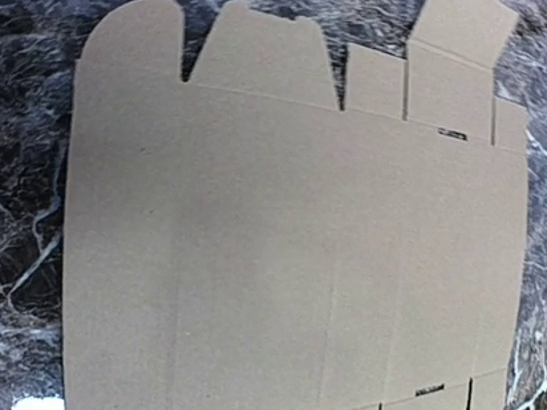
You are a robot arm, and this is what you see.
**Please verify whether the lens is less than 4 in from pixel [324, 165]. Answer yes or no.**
no

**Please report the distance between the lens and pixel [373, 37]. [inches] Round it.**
approximately 10 in

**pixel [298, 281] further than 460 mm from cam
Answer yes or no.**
no

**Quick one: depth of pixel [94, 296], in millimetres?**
approximately 186 mm

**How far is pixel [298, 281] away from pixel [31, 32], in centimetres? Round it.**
approximately 18 cm

